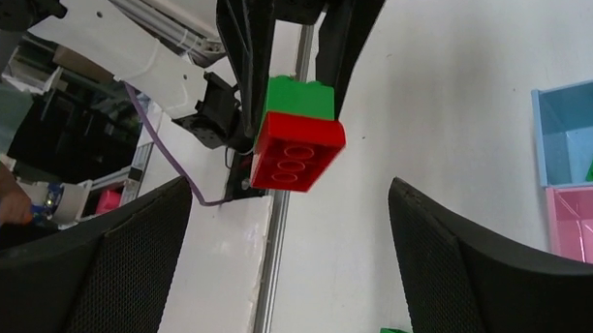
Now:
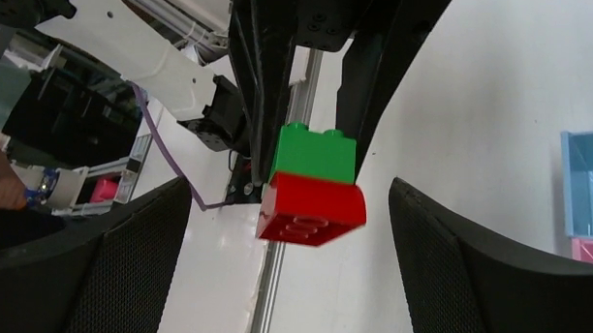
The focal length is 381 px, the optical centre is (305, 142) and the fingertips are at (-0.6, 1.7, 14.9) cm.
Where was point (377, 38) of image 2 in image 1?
out of view
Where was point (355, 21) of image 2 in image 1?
out of view
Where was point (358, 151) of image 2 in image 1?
[336, 96]
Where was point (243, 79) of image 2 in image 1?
[232, 48]
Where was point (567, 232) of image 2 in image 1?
[541, 183]
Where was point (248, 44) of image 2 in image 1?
[236, 13]
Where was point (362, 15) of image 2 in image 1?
out of view
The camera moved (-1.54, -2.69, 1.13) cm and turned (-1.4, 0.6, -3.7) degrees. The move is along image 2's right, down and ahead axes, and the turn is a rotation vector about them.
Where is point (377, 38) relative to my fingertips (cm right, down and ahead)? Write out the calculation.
Same point in image 1: out of view, so can't triangulate
Depth by eye ~ 15.7 cm
Right of the camera = (x - centre x) * depth / focal length = (377 - 305) * 15.7 / 381 = 3.0 cm
Down from the camera = (y - centre y) * depth / focal length = (38 - 142) * 15.7 / 381 = -4.3 cm
Offset = (right, down, depth) - fingertips = (3.0, -4.3, 15.7) - (-0.6, 1.7, 14.9) = (3.6, -6.0, 0.8) cm
Is that point where the fingertips would close? no
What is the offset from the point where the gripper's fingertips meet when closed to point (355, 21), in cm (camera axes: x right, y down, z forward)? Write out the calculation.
Same point in image 1: out of view, so can't triangulate
Depth by eye ~ 18.2 cm
Right of the camera = (x - centre x) * depth / focal length = (355 - 305) * 18.2 / 381 = 2.4 cm
Down from the camera = (y - centre y) * depth / focal length = (21 - 142) * 18.2 / 381 = -5.8 cm
Offset = (right, down, depth) - fingertips = (2.4, -5.8, 18.2) - (-0.6, 1.7, 14.9) = (3.0, -7.5, 3.3) cm
Is that point where the fingertips would close? no
